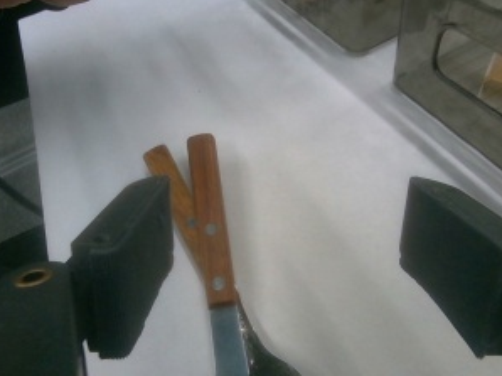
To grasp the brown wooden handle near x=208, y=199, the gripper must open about 1.4 cm.
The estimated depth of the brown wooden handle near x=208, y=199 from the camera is 19.0 cm.
